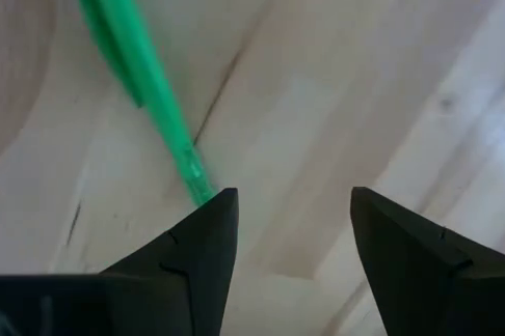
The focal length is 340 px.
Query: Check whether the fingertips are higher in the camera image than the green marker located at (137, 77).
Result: No.
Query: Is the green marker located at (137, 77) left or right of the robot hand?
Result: It's left for the green marker located at (137, 77).
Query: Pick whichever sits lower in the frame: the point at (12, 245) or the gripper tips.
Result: The point at (12, 245) is lower in the frame.
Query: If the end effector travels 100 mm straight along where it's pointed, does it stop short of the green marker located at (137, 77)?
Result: No
